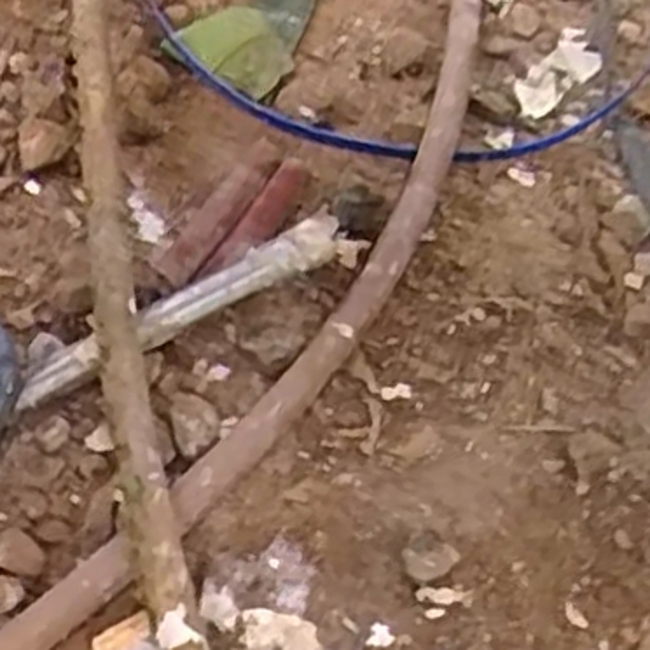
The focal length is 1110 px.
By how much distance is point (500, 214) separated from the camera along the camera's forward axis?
59.4 cm

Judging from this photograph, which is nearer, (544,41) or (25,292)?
(25,292)

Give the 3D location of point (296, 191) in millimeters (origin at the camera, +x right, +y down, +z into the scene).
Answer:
(-15, -69, 572)

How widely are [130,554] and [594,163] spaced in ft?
1.087

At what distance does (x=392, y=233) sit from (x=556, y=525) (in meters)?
0.160

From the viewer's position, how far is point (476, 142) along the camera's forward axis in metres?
0.618

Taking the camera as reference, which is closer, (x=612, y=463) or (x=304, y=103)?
(x=612, y=463)

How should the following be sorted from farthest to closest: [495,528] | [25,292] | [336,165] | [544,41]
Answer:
[544,41] → [336,165] → [25,292] → [495,528]

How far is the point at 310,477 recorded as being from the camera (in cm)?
49.0

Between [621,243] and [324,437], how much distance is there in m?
0.189

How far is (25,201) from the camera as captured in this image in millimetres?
574

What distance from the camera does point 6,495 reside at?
47.8 cm

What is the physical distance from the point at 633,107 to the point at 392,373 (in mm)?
222

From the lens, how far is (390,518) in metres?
0.484

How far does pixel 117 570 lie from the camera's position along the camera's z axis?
0.443 meters

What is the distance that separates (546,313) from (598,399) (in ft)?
0.167

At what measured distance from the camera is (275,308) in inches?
21.69

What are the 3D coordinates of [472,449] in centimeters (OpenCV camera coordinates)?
(6.6, 5.6, 50.8)

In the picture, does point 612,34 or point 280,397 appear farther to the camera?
point 612,34

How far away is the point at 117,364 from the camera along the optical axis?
468 millimetres

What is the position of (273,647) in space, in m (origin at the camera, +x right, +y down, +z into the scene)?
(-0.021, 0.129, 0.443)

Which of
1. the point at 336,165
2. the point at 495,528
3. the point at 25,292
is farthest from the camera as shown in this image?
the point at 336,165

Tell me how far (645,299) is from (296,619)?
23.9 centimetres
